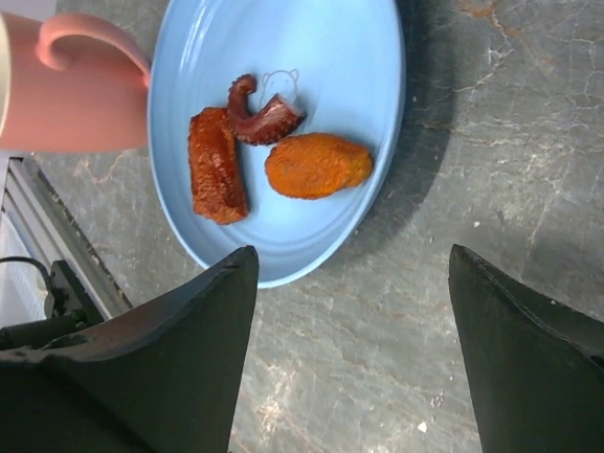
- Rotate the picture 90 degrees anticlockwise: which edge, top or bottom, is the pink mug now closer to? Answer in JSON.
- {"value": "bottom"}
- Someone directly in front of the camera, looking back at it, wants to face the pink mug. Should they turn left or right? Answer in JSON.
- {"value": "right"}
